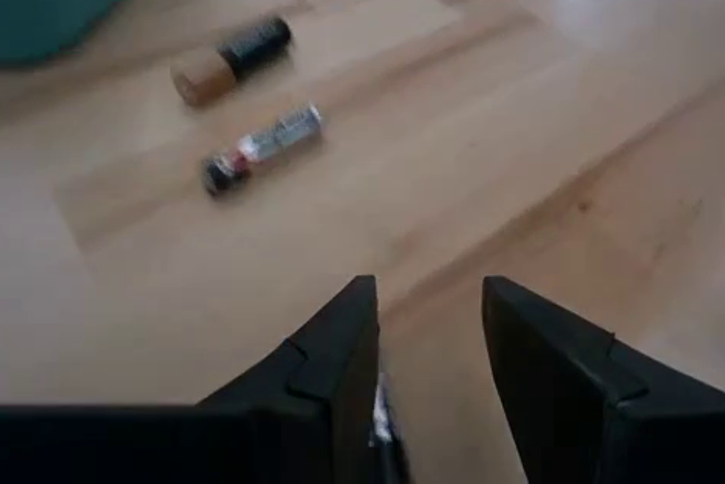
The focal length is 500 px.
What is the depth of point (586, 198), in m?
0.157
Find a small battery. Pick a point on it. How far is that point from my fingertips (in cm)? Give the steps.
Where the fingertips would meet: pixel (429, 297), depth ≈ 11.0 cm
Small battery: pixel (228, 167), depth ≈ 15.3 cm
Forward = object depth − fingertip depth = 15.3 − 11.0 = 4.3 cm
Right of the fingertips ≈ -5.7 cm
Down from the fingertips ≈ -3.2 cm
Distance = √(forward² + right² + down²) = √(4.3² + (-5.7)² + (-3.2)²) = 7.8 cm
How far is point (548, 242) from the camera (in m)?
0.146
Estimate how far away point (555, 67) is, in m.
0.201
